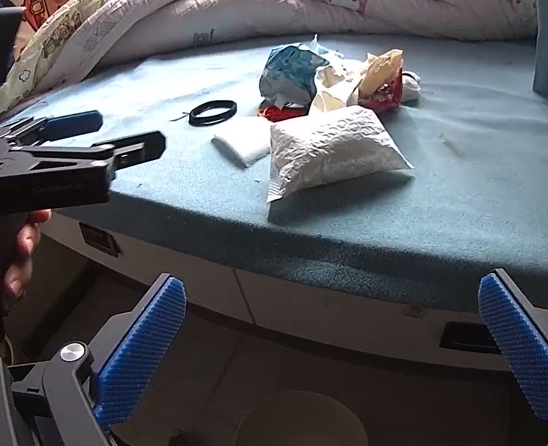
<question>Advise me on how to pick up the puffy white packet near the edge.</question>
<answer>Grip it gently across its middle so that it doesn't get squashed or burst.</answer>
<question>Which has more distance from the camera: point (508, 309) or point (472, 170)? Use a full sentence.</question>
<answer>Between point (472, 170) and point (508, 309), the object deeper in the scene is point (472, 170).</answer>
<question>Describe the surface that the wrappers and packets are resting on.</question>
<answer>They are on a flat surface covered with blue-green fabric, which looks like a bed.</answer>
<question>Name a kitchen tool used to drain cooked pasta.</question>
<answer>A colander</answer>
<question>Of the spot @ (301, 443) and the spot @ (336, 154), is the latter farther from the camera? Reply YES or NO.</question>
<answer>NO</answer>
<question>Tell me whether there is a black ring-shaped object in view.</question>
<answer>Yes, there is.</answer>
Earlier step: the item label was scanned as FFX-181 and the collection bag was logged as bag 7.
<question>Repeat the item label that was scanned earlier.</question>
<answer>The item label scanned earlier was FFX-181.</answer>
